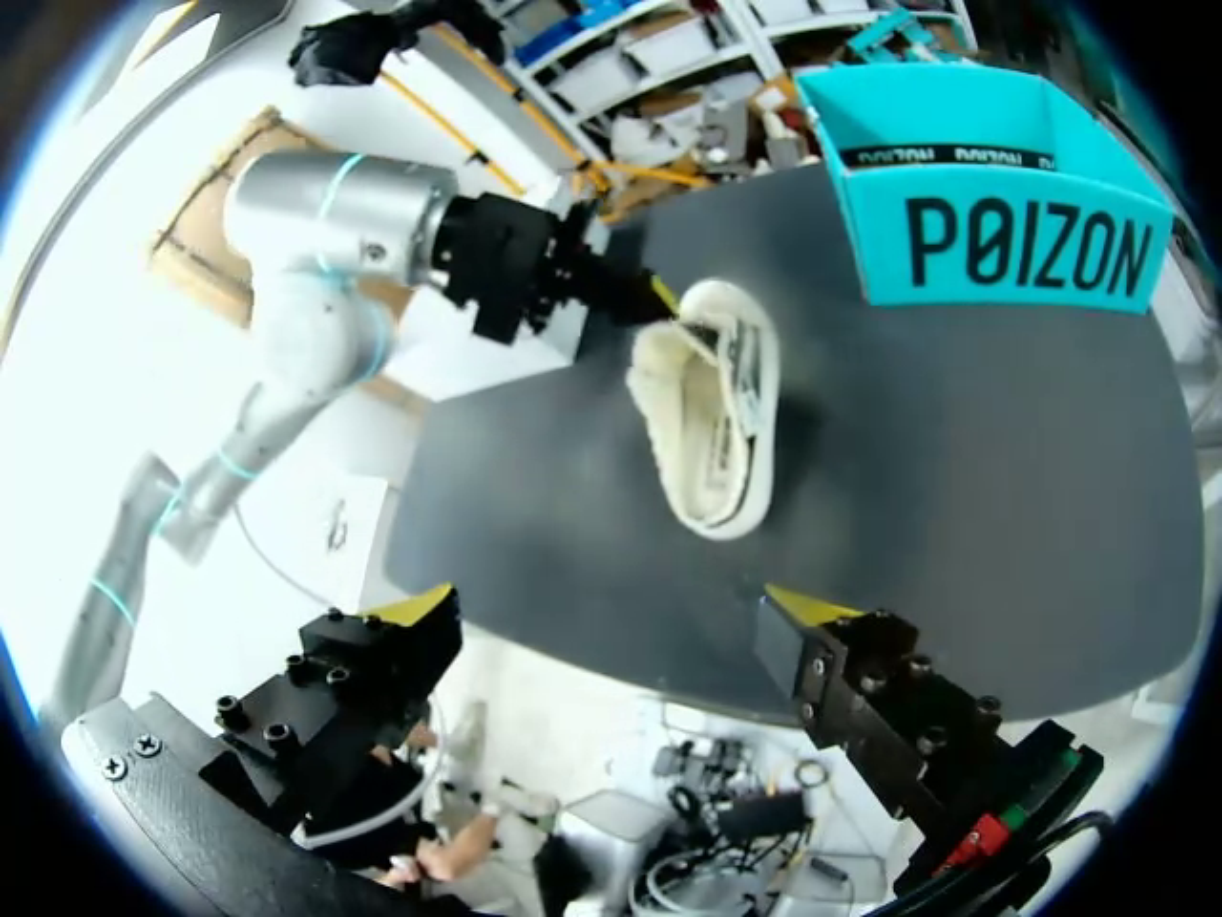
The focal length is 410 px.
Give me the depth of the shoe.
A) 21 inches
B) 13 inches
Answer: B
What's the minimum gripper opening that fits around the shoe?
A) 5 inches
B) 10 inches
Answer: A
